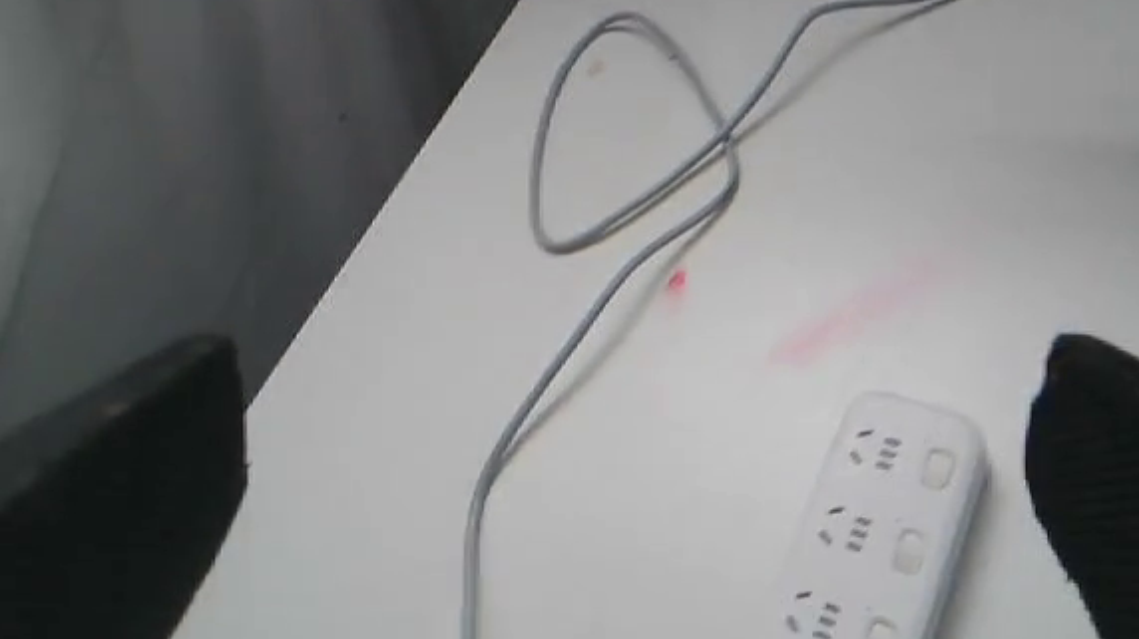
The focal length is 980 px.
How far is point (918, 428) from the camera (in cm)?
49.5
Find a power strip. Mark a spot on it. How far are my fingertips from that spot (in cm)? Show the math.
Where the fingertips would meet: pixel (647, 442), depth ≈ 12.0 cm
Power strip: pixel (865, 582), depth ≈ 45.7 cm
Ahead = object depth - fingertip depth = 45.7 - 12.0 = 33.7 cm
Right of the fingertips ≈ 10.5 cm
Down from the fingertips ≈ 15.4 cm
Distance = sqrt(ahead^2 + right^2 + down^2) = sqrt(33.7^2 + 10.5^2 + 15.4^2) = 38.5 cm
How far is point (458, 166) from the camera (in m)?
0.818
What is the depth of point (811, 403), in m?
0.558
